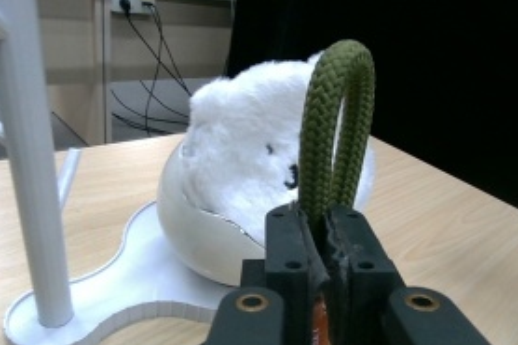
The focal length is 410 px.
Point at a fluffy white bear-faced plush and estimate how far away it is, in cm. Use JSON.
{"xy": [239, 150], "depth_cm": 26.4}
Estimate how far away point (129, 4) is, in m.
1.498
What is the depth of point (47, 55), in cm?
142.9
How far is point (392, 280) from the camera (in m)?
0.079
